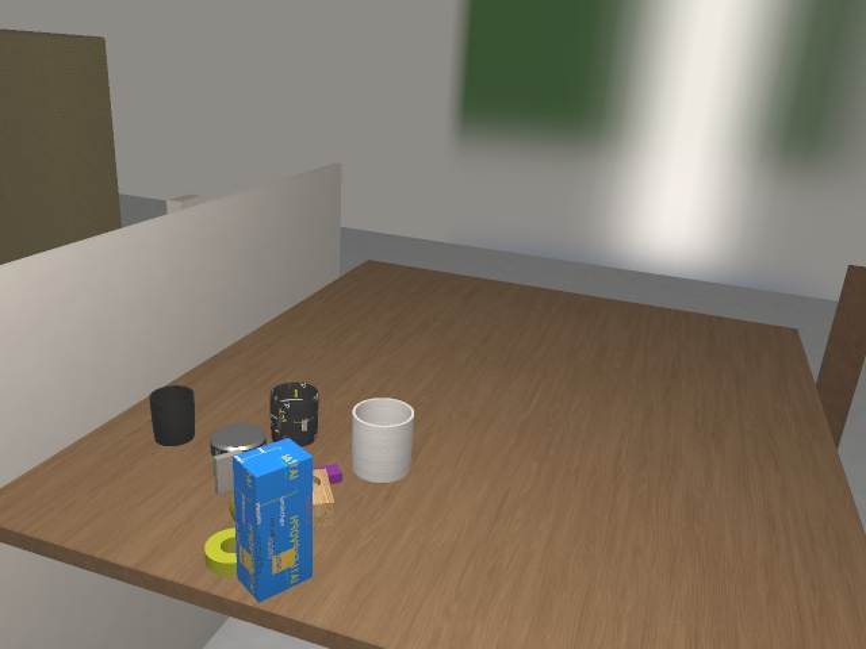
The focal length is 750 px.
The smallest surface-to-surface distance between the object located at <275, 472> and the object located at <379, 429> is 19.9 cm.
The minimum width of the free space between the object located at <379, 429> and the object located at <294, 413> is 8.2 cm.
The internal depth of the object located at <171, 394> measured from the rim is 7.0 cm.
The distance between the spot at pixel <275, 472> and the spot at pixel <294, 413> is 35.3 cm.
